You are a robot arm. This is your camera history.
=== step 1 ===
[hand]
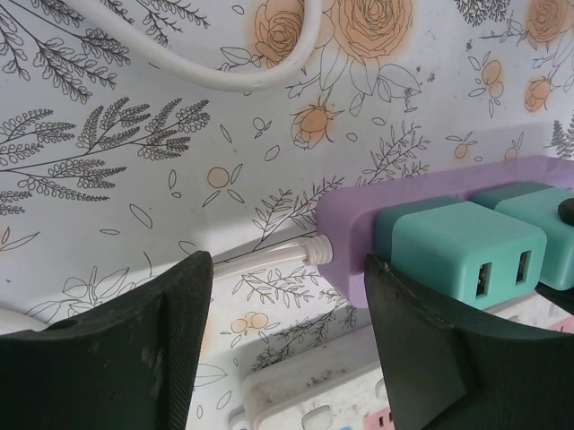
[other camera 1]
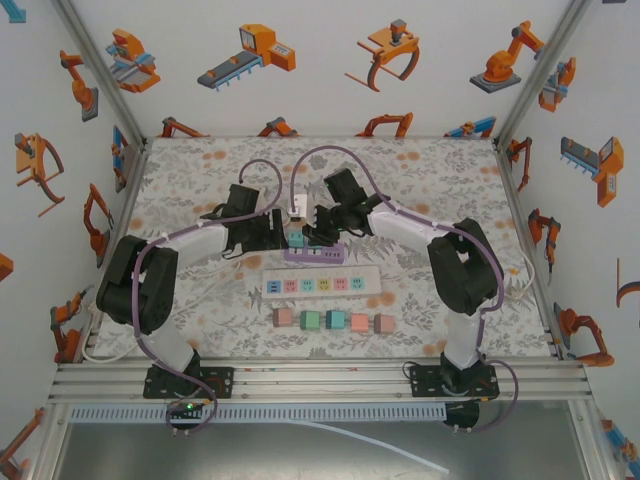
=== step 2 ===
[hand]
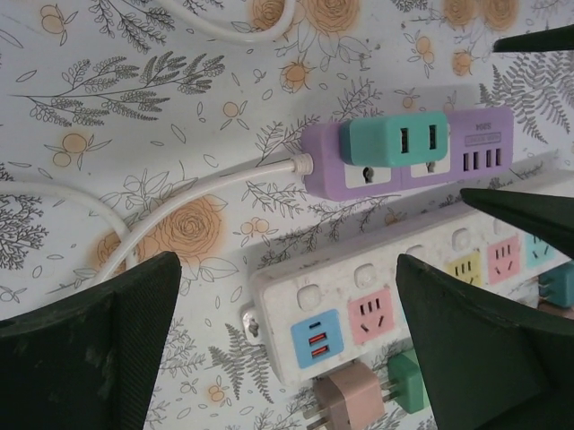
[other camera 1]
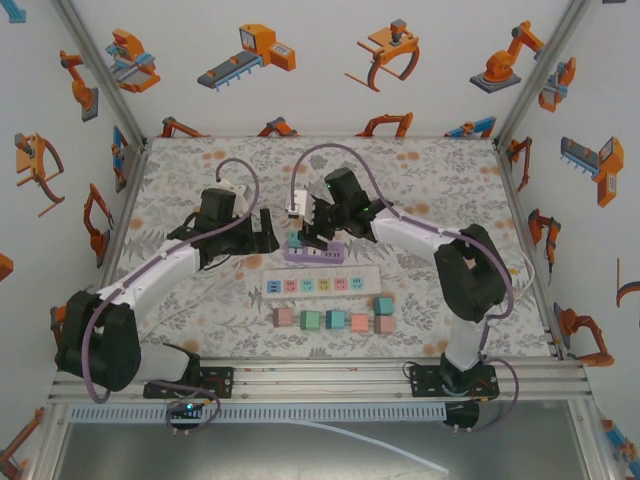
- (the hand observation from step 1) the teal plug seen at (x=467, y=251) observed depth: 0.107 m
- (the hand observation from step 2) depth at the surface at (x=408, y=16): 0.247 m
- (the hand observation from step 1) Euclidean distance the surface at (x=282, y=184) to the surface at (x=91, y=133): 0.079 m
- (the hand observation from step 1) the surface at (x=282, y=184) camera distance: 0.161 m
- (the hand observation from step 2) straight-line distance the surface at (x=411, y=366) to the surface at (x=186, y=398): 0.174 m
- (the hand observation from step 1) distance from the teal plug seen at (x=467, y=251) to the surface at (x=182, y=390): 0.098 m
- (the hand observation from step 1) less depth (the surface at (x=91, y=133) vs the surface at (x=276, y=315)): The surface at (x=91, y=133)
